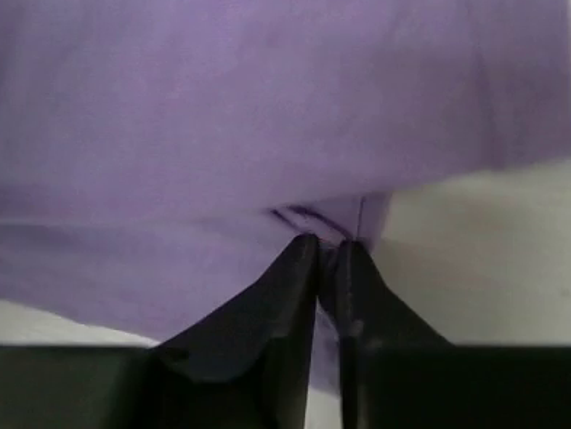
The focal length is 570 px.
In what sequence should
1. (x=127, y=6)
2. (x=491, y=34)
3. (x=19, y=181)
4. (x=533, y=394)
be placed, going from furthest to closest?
(x=19, y=181) → (x=127, y=6) → (x=491, y=34) → (x=533, y=394)

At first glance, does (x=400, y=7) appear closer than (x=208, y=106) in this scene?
Yes

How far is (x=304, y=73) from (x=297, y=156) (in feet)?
0.07

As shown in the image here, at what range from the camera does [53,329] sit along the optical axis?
0.20m

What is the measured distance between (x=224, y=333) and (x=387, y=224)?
67 mm

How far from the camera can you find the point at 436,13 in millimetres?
116

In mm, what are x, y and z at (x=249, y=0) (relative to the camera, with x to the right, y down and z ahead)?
(-8, -49, 130)

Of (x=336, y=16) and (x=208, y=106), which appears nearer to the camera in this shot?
(x=336, y=16)

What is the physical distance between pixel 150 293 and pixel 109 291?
15 millimetres

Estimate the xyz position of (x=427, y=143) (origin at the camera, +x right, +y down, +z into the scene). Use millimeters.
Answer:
(33, -16, 129)

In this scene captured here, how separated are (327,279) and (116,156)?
6.6cm

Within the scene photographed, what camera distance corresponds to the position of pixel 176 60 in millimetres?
143

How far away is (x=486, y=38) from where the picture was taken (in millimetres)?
115

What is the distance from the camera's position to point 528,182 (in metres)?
0.13

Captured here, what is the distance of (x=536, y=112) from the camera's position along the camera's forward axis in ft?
0.39

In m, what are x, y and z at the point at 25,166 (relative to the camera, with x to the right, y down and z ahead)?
(-0.074, -0.014, 0.170)

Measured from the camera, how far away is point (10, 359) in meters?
0.04

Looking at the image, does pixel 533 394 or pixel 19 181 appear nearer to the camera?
pixel 533 394

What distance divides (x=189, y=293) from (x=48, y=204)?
48 millimetres

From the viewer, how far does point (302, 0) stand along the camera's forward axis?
125mm

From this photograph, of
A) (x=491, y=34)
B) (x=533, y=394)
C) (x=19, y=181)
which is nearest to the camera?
(x=533, y=394)

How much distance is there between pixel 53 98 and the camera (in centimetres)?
15.8
